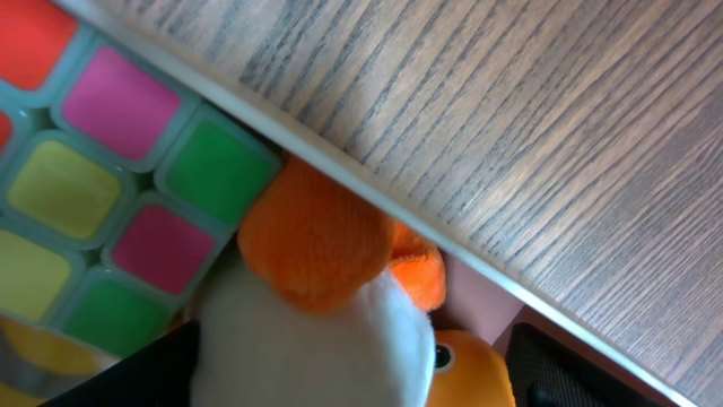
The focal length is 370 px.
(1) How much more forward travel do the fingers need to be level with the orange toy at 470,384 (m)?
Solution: 0.005 metres
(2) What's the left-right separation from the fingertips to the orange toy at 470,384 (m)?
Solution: 0.034 metres right
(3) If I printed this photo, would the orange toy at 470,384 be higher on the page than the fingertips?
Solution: no
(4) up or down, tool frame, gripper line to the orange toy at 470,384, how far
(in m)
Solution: 0.026 metres down
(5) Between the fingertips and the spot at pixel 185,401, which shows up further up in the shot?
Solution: the fingertips
